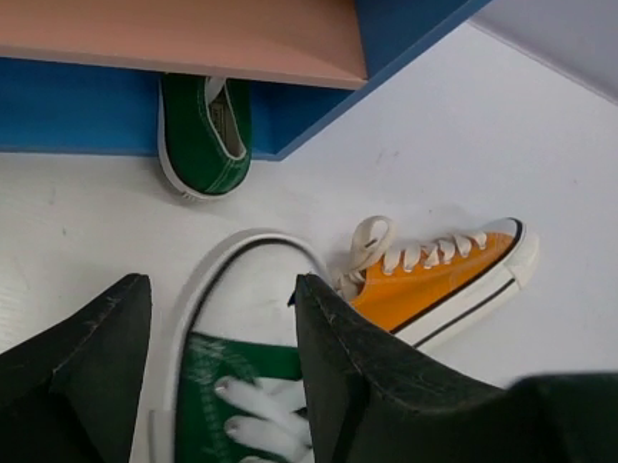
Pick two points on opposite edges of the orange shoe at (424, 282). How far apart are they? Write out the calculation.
Actual size ~ 13.8 cm
Opposite edges: (338, 281), (524, 285)
Size in pixels = sqrt((524 - 338)**2 + (285 - 281)**2) = 186 px
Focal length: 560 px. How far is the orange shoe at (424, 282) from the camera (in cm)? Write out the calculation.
Depth = focal length * actual size / size in pixels = 560 * 13.8 / 186 = 41.5 cm
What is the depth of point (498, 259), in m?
0.423
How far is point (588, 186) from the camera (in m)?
0.616
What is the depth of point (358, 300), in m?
0.404
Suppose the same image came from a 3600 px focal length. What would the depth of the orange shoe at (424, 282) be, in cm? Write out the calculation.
Depth = focal length * actual size / size in pixels = 3600 * 13.8 / 186 = 267.1 cm
